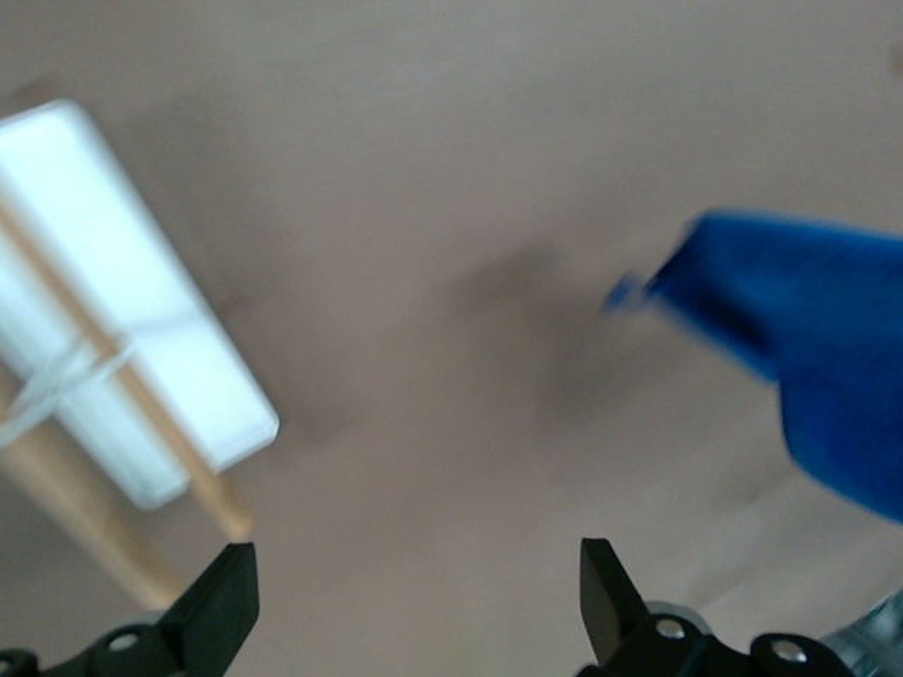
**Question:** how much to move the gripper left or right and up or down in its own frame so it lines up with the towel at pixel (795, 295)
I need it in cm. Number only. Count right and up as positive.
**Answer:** (18.6, 7.7)

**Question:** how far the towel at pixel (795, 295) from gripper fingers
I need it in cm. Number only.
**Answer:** 23.7

